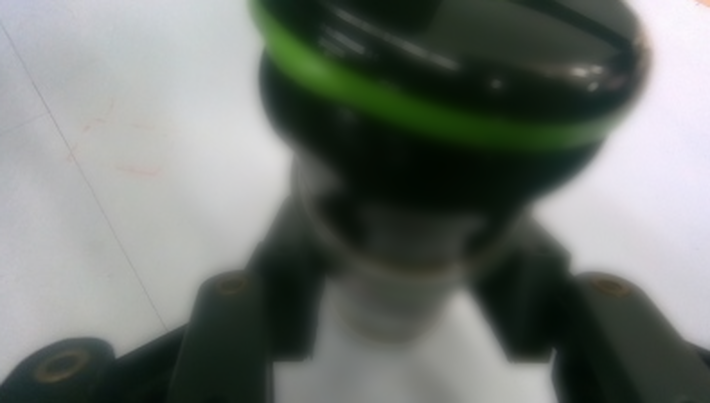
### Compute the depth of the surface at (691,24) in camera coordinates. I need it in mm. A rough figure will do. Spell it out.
One hundred ninety-six millimetres.

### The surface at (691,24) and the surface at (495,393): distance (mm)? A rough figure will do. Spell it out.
Two hundred twelve millimetres.

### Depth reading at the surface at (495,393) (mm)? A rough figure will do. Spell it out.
One hundred twenty-one millimetres.

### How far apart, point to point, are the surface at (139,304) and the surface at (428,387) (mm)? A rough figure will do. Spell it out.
One hundred one millimetres.

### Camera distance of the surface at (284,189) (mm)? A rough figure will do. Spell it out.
One hundred fifty-seven millimetres.

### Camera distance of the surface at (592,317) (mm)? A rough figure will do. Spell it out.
Fifty-eight millimetres.

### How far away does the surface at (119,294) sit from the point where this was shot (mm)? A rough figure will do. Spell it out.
One hundred thirty-eight millimetres.

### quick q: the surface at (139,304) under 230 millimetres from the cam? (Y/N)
Y.

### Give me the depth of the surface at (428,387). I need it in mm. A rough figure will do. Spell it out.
One hundred twenty-two millimetres.

